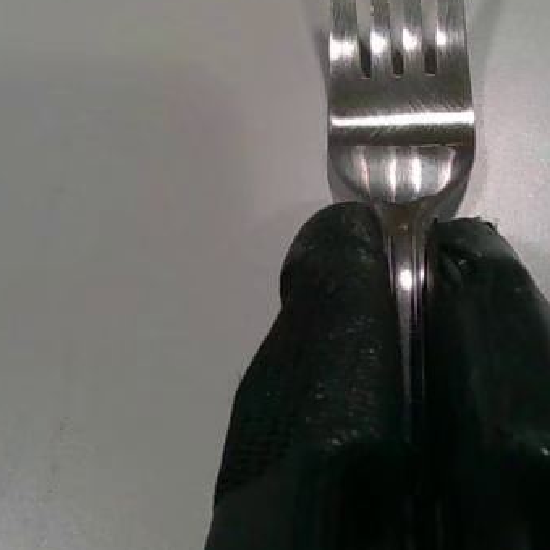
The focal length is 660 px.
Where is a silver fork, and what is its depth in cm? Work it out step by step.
Location: (400, 104)
Edges: (328, 136), (474, 132)
Apparent size = √((474 − 328)² + (136 − 132)²) = 146 px
Real size ≈ 2.5 cm
Depth = focal length × real size / apparent size = 660 × 2.5 / 146 = 11.3 cm
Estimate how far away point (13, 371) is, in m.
0.105
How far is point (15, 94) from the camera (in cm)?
12.6
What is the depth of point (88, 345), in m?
0.106
